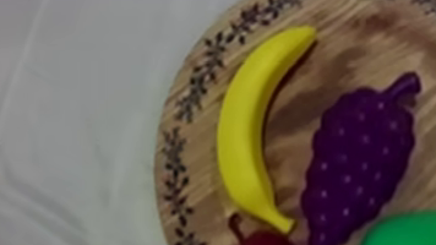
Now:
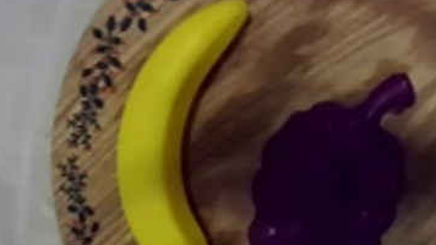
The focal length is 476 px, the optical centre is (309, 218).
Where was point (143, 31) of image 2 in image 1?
[242, 44]
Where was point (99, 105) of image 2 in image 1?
[203, 92]
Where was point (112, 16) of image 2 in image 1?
[220, 32]
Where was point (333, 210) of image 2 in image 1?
[366, 148]
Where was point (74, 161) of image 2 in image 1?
[177, 130]
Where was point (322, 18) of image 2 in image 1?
[364, 44]
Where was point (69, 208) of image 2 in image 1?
[166, 166]
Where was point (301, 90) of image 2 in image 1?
[347, 90]
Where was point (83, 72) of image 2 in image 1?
[194, 69]
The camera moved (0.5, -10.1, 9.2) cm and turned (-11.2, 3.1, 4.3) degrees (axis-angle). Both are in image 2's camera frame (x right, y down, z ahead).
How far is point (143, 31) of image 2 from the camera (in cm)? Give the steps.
Match in image 1: (242, 44)
Lens distortion: too large to triangulate
Depth by eye ≈ 23.8 cm
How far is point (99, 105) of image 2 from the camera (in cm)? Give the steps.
Match in image 1: (203, 92)
Lens distortion: too large to triangulate
Depth by eye ≈ 25.2 cm
